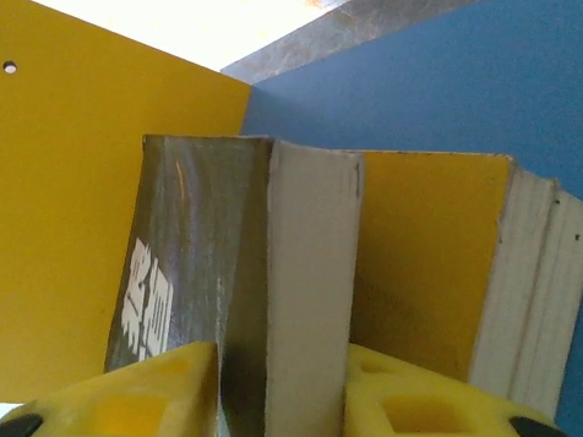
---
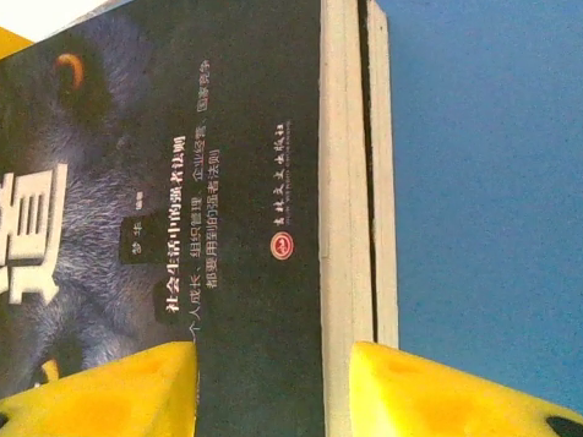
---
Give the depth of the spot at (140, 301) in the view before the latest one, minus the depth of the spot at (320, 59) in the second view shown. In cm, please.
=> 9.0
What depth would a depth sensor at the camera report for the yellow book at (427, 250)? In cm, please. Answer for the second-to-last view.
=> 9.8
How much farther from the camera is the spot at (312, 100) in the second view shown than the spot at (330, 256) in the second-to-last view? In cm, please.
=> 3.9
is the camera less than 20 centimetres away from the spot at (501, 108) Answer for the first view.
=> Yes
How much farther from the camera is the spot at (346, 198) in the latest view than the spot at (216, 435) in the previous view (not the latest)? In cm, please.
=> 2.8
